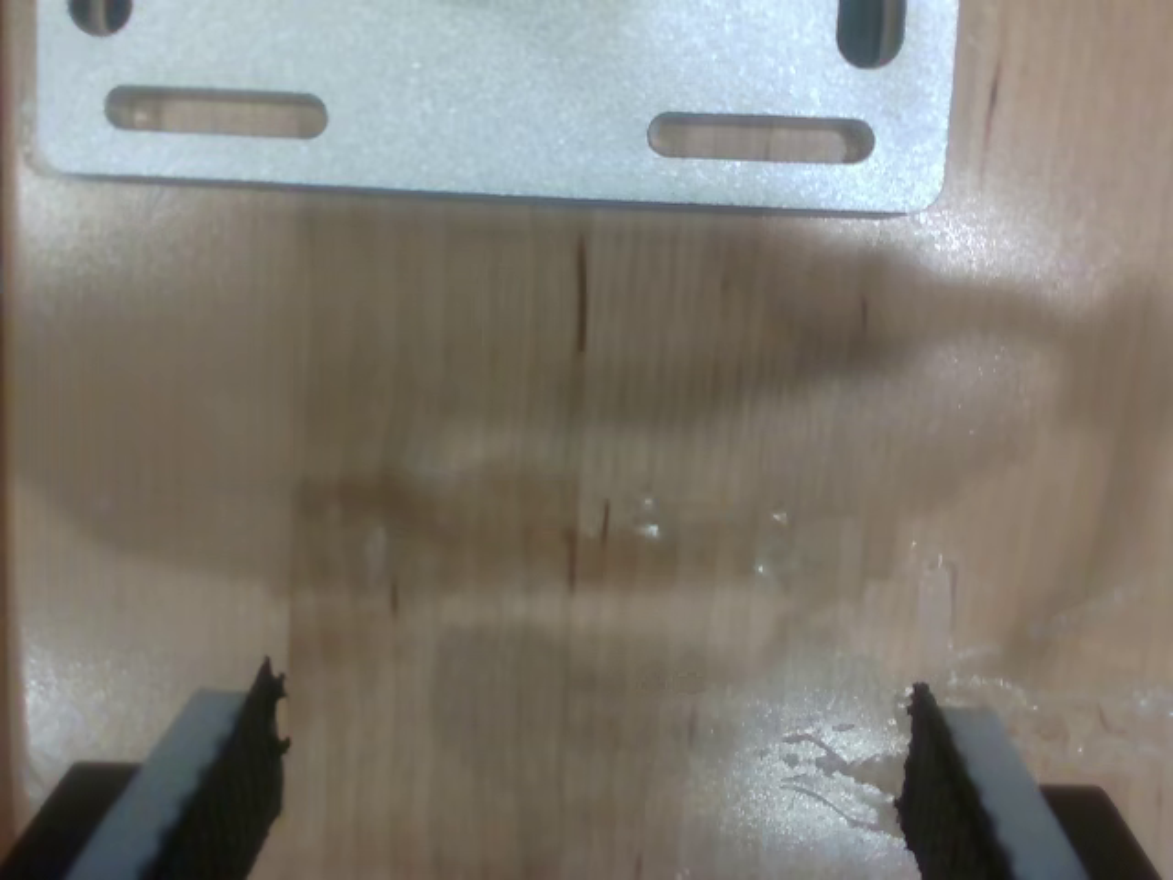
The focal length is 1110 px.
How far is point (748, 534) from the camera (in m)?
0.165
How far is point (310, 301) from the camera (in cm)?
15.9
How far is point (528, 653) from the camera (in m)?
0.168
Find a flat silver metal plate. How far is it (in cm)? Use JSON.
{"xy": [497, 90], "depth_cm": 15.1}
